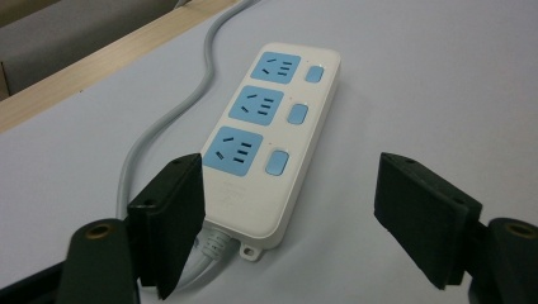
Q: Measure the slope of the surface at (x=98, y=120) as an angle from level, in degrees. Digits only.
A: 0
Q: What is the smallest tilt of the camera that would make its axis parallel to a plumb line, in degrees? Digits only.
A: 33
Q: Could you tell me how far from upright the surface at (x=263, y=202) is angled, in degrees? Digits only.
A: 86
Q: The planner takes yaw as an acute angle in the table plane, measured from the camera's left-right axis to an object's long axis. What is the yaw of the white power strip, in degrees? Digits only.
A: 68
